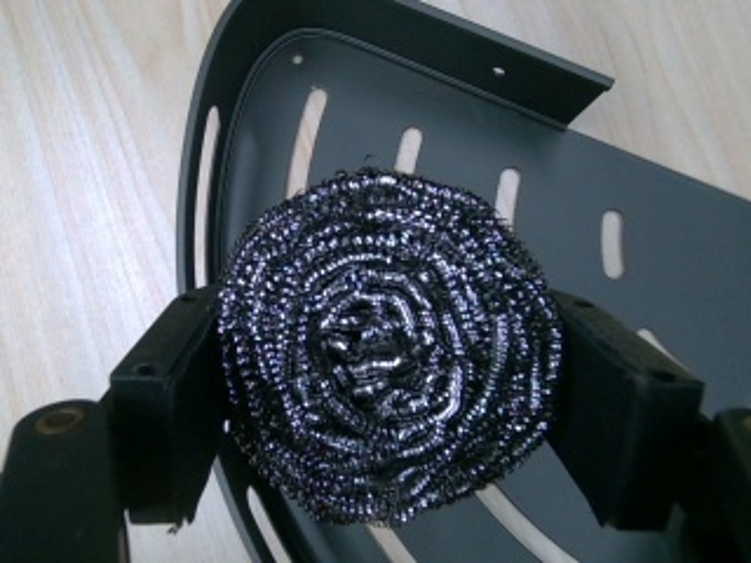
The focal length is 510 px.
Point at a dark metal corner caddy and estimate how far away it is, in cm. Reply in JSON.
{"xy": [677, 247], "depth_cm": 19.0}
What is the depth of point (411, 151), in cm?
19.8
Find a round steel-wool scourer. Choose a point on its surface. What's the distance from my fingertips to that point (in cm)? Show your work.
Where the fingertips would meet: at (368, 310), depth ≈ 11.2 cm
Round steel-wool scourer: at (386, 353), depth ≈ 6.4 cm
Forward = object depth - fingertip depth = 6.4 - 11.2 = -4.8 cm
Right of the fingertips ≈ -0.2 cm
Down from the fingertips ≈ 0.2 cm
Straight-line distance = √(forward² + right² + down²) = √((-4.8)² + (-0.2)² + 0.2²) = 4.8 cm
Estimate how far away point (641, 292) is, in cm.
18.9
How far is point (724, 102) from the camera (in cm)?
19.2
